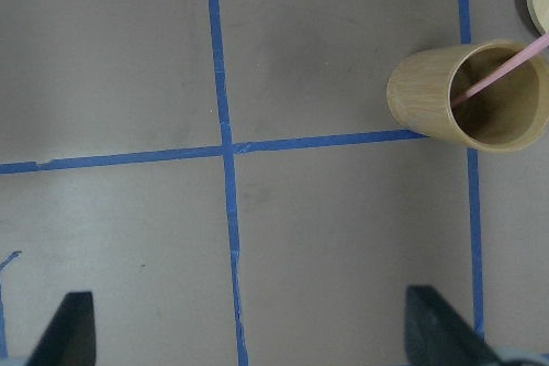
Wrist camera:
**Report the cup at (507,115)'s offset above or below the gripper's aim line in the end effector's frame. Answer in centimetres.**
Up: 2.9 centimetres

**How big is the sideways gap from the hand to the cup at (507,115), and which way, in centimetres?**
Right: 22.8 centimetres

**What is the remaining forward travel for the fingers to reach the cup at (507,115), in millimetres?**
Approximately 255 millimetres

